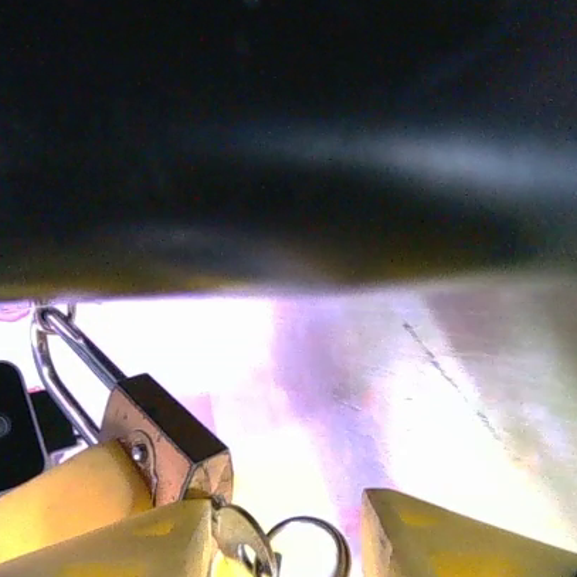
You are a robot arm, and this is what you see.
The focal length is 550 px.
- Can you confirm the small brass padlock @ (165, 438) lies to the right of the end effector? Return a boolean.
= false
